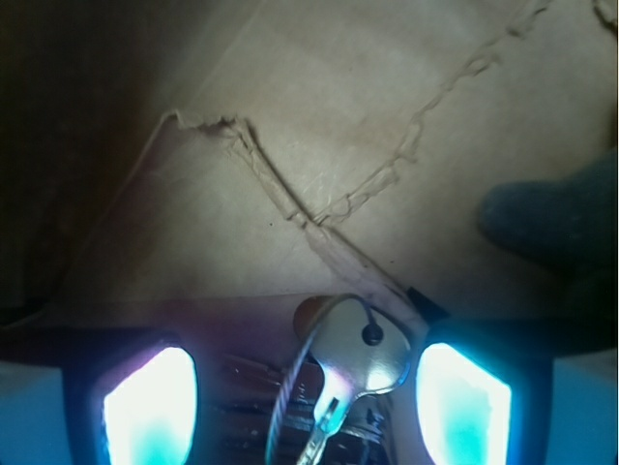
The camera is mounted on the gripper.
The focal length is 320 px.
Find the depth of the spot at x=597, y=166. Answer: approx. 0.076 meters
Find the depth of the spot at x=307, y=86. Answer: approx. 0.093 meters
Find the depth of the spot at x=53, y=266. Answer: approx. 0.105 meters
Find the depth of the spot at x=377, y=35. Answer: approx. 0.089 meters
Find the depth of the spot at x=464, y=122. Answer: approx. 0.086 meters
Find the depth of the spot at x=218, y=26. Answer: approx. 0.096 meters
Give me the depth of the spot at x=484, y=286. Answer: approx. 0.085 meters
